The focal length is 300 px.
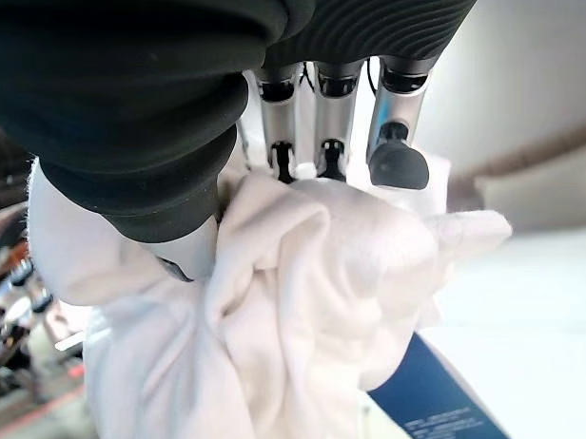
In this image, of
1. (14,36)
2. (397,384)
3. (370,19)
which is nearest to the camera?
(14,36)

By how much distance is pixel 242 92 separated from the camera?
2.68 inches

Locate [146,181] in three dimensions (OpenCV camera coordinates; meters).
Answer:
(-0.031, -0.008, 0.062)

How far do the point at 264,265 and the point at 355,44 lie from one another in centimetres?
7.5

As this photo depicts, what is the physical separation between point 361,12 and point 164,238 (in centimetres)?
7.9

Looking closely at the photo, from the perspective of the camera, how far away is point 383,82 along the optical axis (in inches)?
5.17

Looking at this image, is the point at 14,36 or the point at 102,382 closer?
the point at 14,36

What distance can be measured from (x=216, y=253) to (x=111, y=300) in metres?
0.046

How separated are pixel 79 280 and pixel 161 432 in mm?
55

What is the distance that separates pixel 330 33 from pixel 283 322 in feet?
0.294

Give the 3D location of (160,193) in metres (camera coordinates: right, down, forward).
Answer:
(-0.029, -0.006, 0.064)

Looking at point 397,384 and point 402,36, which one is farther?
point 397,384

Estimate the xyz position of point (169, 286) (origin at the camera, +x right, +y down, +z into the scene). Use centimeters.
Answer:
(-4.3, 2.3, 10.2)

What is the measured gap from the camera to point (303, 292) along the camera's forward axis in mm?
99

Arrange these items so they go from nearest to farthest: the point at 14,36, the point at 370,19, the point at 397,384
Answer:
1. the point at 14,36
2. the point at 370,19
3. the point at 397,384

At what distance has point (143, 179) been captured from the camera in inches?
2.44

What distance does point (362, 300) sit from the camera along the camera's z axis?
4.17 inches

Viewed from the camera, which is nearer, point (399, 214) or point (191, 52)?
point (191, 52)

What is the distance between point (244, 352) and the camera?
95 millimetres

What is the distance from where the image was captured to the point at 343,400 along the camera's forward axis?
0.352ft

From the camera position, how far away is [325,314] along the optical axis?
0.104m

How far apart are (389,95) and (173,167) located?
4.10 inches

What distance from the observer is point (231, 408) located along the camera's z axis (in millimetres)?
91
